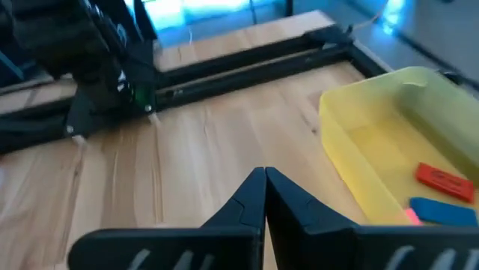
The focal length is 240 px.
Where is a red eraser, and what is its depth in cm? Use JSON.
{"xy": [445, 180], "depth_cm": 23.5}
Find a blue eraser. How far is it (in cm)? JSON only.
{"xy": [441, 212], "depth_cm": 21.8}
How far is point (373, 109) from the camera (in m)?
0.283
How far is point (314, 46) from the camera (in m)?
0.403
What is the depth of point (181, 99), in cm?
36.3
